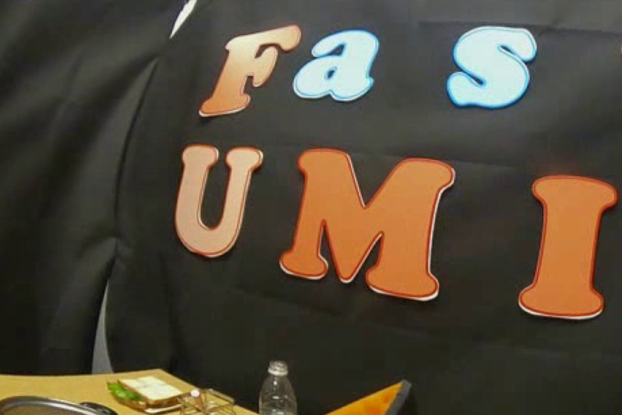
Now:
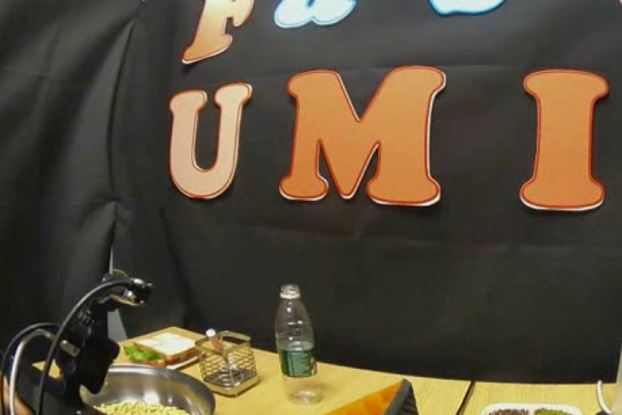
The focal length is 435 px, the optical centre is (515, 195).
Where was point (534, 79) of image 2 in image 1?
[543, 184]
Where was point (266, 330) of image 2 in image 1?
[250, 397]
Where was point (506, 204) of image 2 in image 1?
[503, 306]
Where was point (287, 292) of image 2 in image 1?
[275, 368]
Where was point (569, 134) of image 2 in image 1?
[574, 244]
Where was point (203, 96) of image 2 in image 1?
[215, 154]
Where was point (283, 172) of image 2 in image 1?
[285, 247]
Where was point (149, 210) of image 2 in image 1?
[150, 254]
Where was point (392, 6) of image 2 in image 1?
[409, 89]
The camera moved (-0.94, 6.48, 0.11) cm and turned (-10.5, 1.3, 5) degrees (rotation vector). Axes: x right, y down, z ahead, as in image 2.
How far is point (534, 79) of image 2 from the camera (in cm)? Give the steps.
Match in image 1: (543, 184)
Lens distortion: too large to triangulate
Depth by eye ≈ 75.3 cm
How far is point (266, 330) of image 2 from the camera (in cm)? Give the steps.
Match in image 1: (250, 397)
Lens distortion: too large to triangulate
Depth by eye ≈ 78.4 cm
